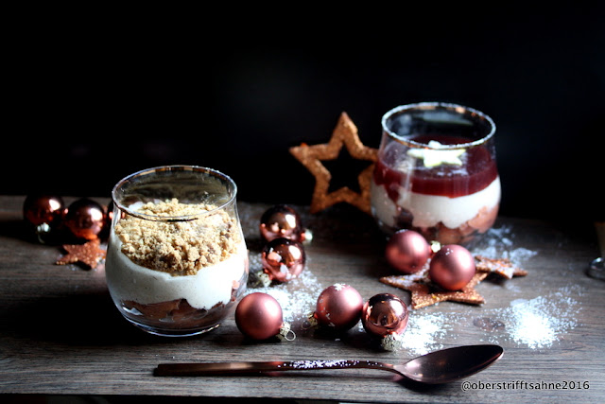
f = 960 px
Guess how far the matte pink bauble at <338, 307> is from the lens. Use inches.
~21.4 in
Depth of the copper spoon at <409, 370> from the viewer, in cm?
~51.7 cm
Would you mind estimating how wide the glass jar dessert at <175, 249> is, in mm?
~76 mm
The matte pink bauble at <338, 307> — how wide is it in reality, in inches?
~1.0 in
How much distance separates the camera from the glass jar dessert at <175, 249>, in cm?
~51.9 cm
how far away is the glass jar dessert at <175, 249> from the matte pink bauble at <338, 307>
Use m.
~0.098 m
